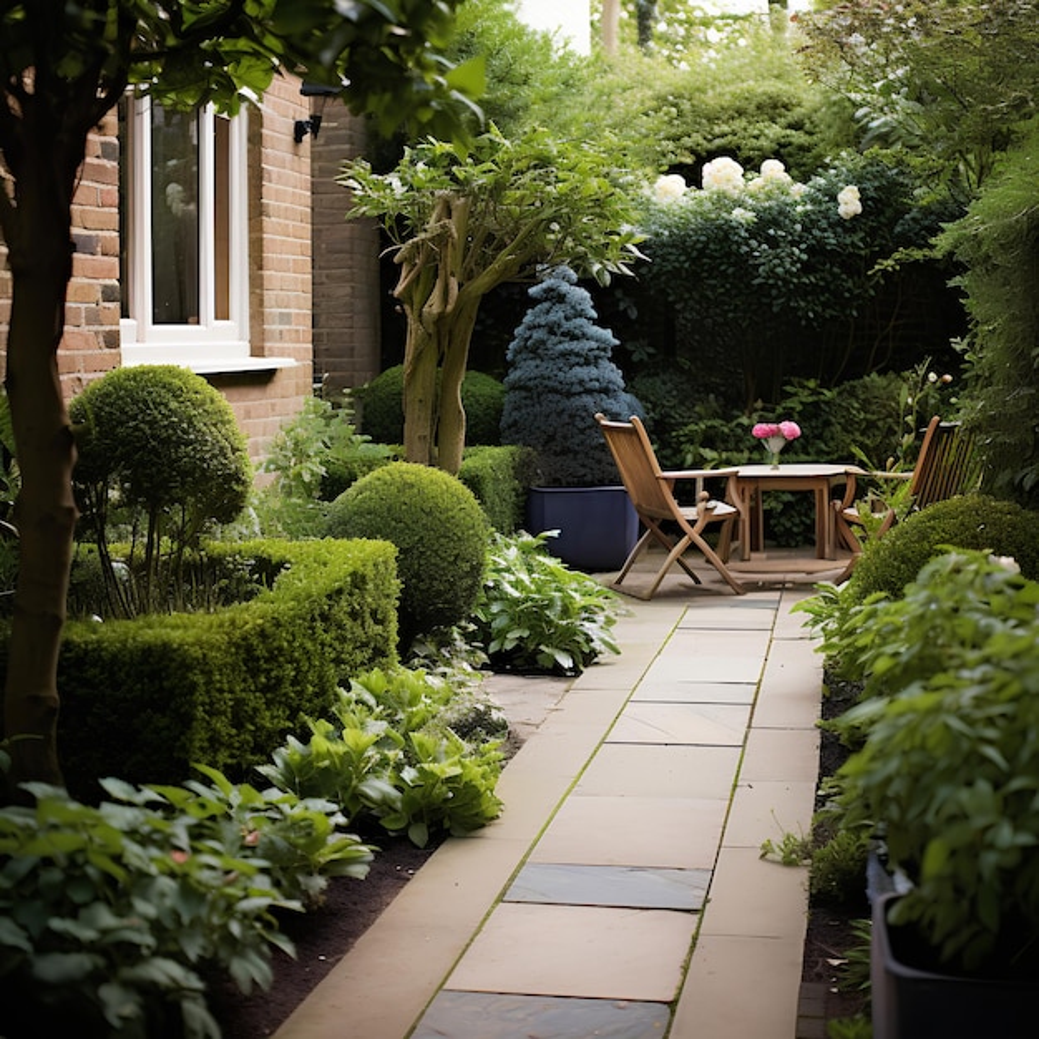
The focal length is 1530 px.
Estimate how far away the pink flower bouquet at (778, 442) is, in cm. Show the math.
Opposite edges: (751, 432), (801, 432)
True size ≈ 30.3 cm
Size in the image = 801 - 751 = 50 px
Distance = focal length * true size / size in the image = 1530 * 30.3 / 50 = 927.2 cm
